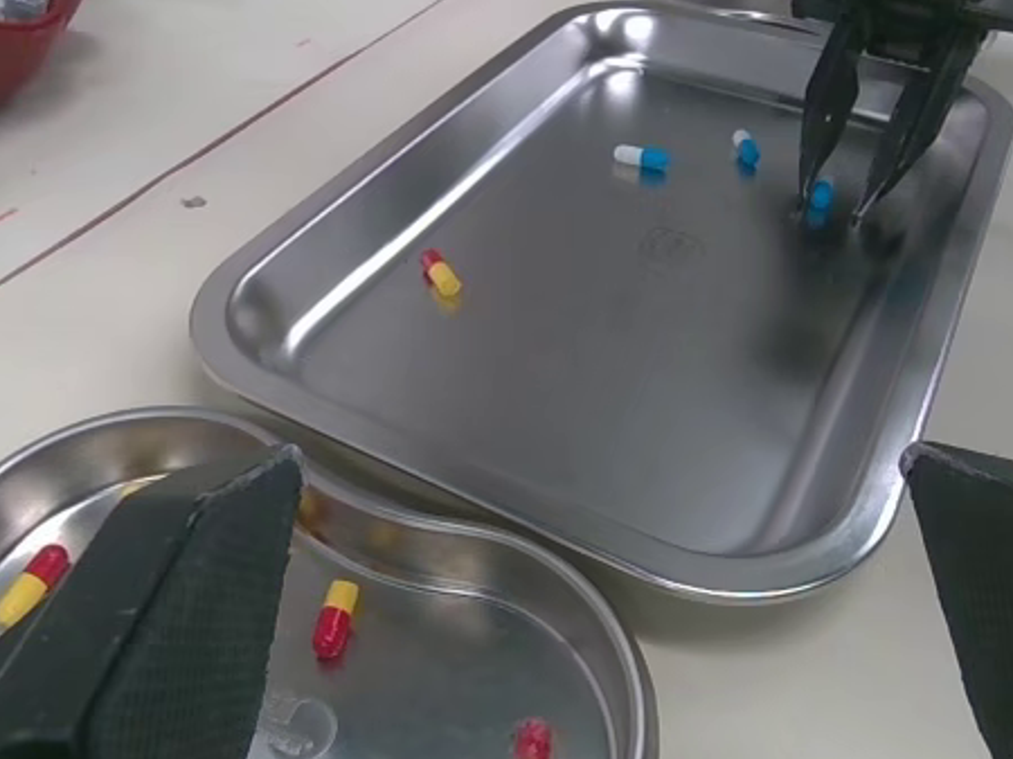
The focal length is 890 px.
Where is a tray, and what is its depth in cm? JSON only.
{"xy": [665, 381], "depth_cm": 27.7}
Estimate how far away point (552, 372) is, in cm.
27.9
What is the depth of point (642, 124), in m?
0.391
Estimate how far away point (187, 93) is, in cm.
40.5
